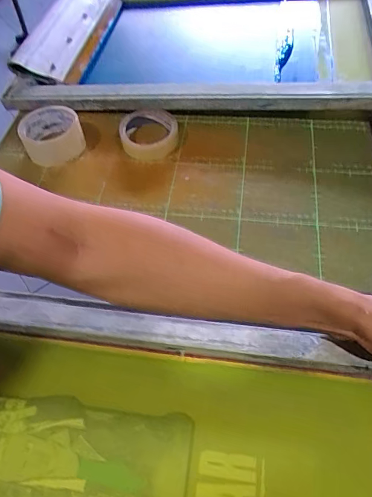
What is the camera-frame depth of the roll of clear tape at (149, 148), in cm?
61.3
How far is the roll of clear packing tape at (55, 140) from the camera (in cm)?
61.8
